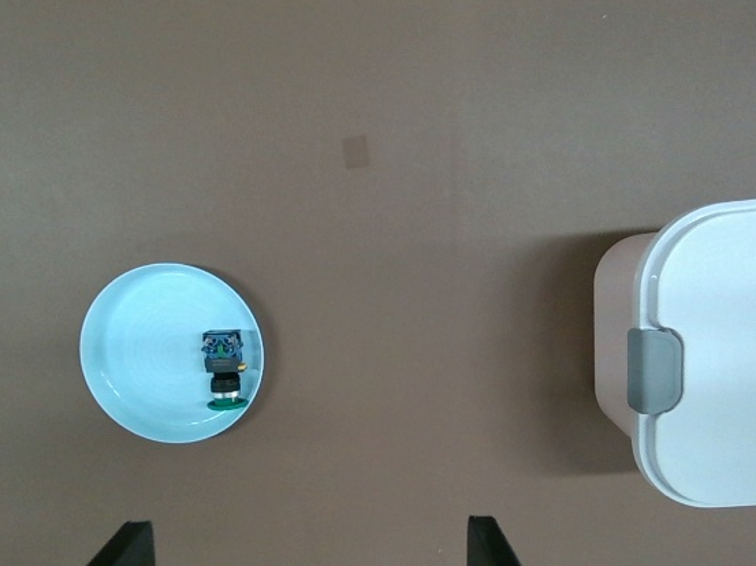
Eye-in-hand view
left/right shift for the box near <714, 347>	28 cm right
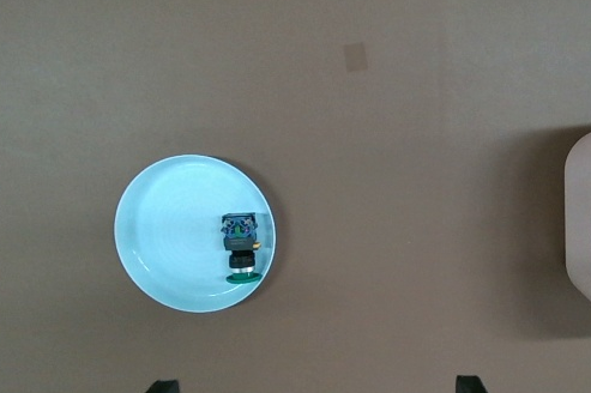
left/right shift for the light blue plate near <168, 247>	21 cm left
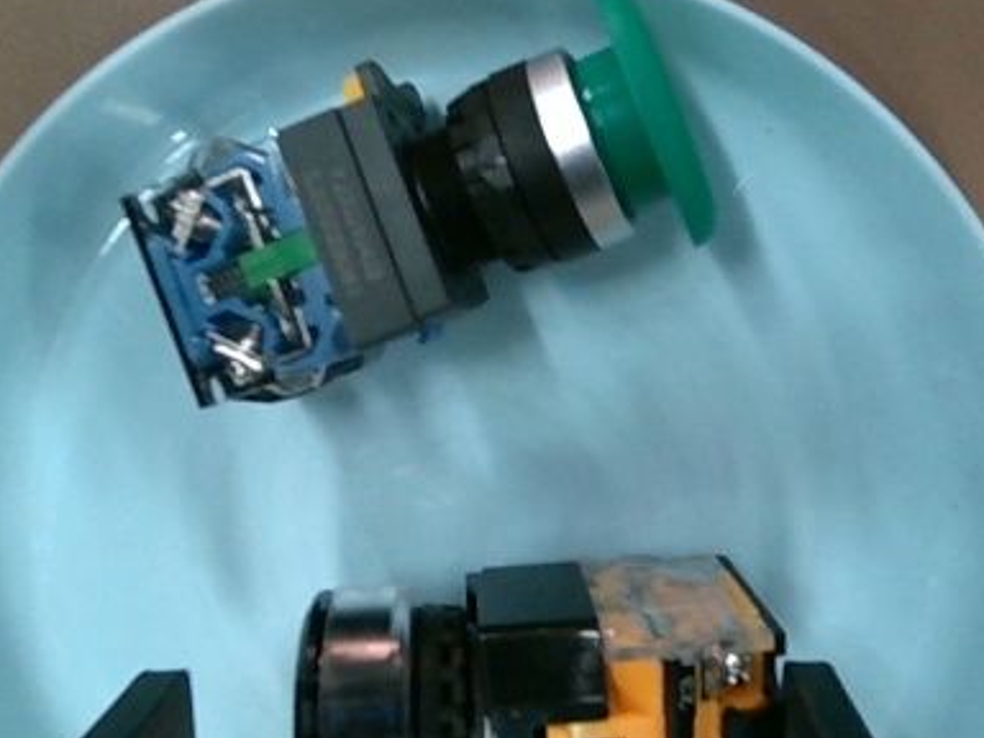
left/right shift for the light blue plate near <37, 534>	8 cm left
